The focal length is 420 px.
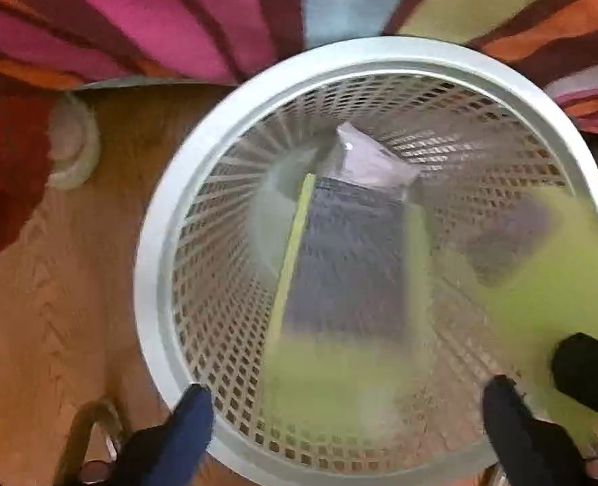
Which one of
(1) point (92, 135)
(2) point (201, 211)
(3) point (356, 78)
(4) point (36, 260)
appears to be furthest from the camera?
(4) point (36, 260)

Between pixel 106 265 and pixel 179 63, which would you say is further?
pixel 106 265

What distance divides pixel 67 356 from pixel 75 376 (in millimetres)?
27

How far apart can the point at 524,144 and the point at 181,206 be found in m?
0.17

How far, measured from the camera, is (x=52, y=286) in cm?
41.2

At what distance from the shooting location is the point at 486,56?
15.6 centimetres

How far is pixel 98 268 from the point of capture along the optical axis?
413 mm

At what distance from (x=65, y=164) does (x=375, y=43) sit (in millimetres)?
315

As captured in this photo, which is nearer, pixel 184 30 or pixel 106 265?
pixel 184 30

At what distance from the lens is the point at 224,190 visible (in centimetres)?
23.1

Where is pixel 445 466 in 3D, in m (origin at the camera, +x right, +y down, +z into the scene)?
(0.087, 0.134, 0.216)

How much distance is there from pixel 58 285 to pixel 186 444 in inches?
15.66

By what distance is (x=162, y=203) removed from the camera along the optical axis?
16.3 centimetres

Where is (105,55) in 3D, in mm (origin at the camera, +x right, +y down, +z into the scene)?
(-86, -83, 156)

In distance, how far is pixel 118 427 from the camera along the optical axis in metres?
0.43

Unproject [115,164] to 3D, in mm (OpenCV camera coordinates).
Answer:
(-187, -82, 393)

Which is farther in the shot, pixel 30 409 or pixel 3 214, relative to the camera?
pixel 30 409

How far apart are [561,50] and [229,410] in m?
0.23

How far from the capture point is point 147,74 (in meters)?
0.20

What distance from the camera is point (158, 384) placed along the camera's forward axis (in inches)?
7.11

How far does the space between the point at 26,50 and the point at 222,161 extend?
4.13 inches

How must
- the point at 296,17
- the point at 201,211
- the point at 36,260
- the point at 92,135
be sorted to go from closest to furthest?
the point at 296,17 < the point at 201,211 < the point at 92,135 < the point at 36,260

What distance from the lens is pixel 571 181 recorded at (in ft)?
0.61
